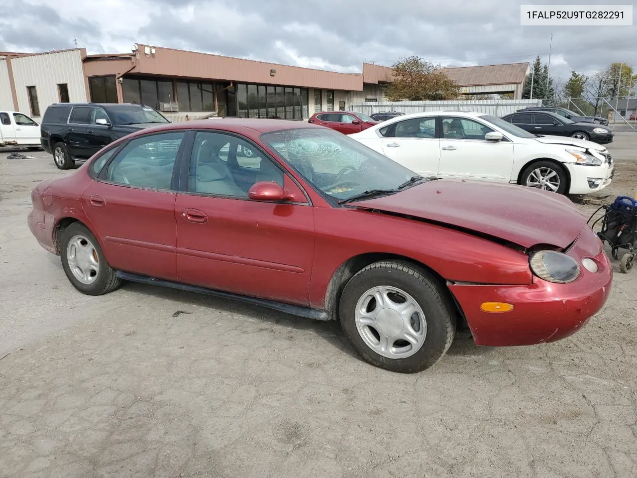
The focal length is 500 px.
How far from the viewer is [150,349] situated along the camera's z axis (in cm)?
355

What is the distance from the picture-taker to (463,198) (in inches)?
136

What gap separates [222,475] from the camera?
7.61 feet

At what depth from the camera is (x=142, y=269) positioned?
4.12 meters

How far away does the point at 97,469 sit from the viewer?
2377 millimetres

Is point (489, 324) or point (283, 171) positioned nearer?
point (489, 324)

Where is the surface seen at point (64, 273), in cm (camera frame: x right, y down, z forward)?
(-265, 36, 523)

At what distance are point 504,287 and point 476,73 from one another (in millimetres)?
67589

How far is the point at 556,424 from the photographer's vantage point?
2619 millimetres

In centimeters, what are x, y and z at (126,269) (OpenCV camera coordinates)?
(-163, 26, 424)

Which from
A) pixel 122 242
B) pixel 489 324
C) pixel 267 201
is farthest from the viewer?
pixel 122 242

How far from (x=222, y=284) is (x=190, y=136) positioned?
118 centimetres

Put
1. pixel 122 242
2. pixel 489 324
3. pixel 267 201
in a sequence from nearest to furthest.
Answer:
1. pixel 489 324
2. pixel 267 201
3. pixel 122 242

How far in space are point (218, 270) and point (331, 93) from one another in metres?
38.0

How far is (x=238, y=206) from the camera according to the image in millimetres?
3498

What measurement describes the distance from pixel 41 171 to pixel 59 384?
1309 cm

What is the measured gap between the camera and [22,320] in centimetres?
412

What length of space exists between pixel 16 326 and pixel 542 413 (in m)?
3.87

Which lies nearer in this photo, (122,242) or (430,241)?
(430,241)

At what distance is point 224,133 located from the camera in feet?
12.3

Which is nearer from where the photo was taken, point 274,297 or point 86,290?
point 274,297

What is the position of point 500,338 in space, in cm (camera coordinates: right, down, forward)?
(104, 57, 286)

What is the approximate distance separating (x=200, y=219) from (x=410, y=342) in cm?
172
